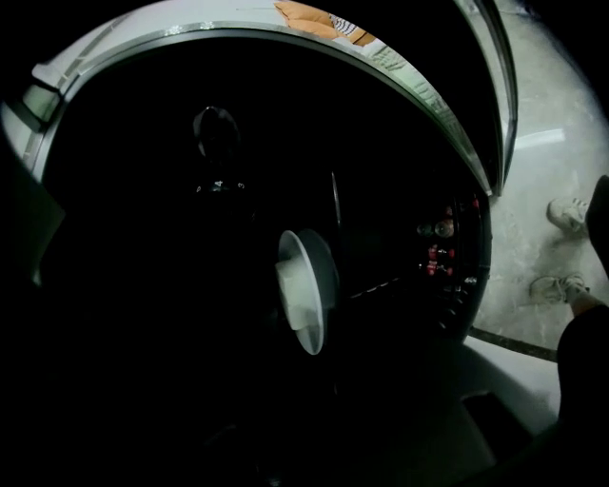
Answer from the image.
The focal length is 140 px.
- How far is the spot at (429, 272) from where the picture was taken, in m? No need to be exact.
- Looks like 0.44 m.
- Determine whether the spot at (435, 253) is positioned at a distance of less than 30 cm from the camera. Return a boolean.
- False
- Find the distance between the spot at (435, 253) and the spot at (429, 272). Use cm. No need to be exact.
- About 8 cm, straight-line.
